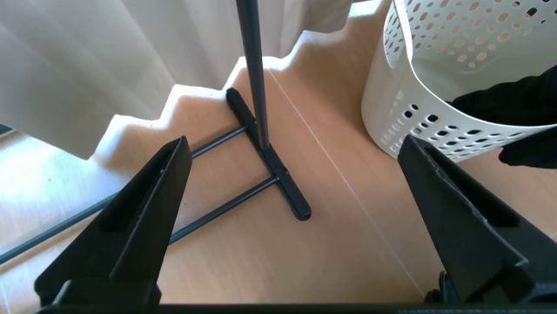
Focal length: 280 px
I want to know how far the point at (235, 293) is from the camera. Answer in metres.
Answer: 0.632 metres, roughly.
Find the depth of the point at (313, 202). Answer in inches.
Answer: About 27.7 inches.
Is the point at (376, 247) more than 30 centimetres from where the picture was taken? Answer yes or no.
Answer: Yes
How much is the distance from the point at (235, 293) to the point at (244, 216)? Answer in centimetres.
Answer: Around 17.1 centimetres.
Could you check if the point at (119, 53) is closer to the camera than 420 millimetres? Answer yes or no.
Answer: No
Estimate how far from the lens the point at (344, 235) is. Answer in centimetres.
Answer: That's 67.7 centimetres.
